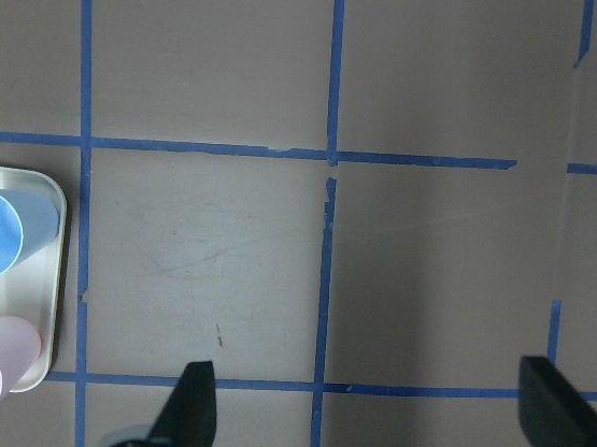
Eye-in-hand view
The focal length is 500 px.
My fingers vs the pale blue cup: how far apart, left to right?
left by 26.1 centimetres

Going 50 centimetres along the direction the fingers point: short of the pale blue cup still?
nope

